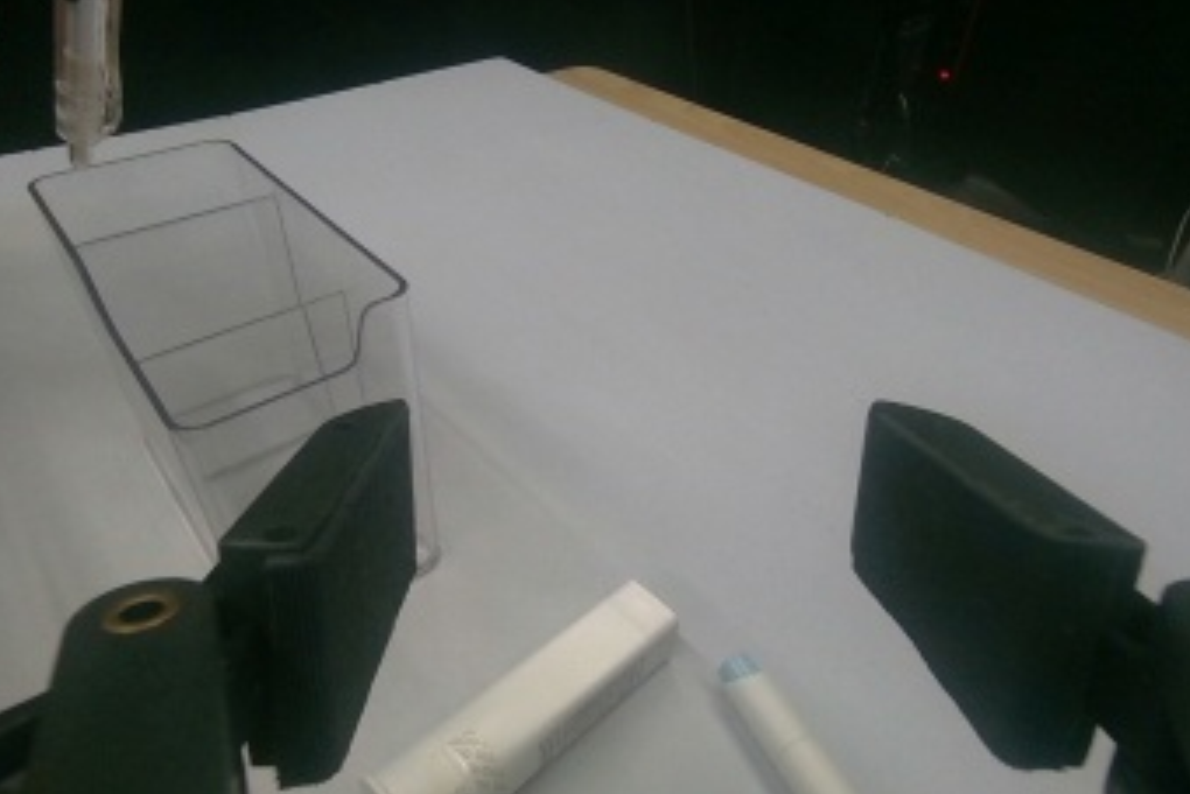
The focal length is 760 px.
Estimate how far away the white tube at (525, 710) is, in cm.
18.4
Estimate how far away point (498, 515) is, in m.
0.263
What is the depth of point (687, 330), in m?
0.354
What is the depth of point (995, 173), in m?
1.934
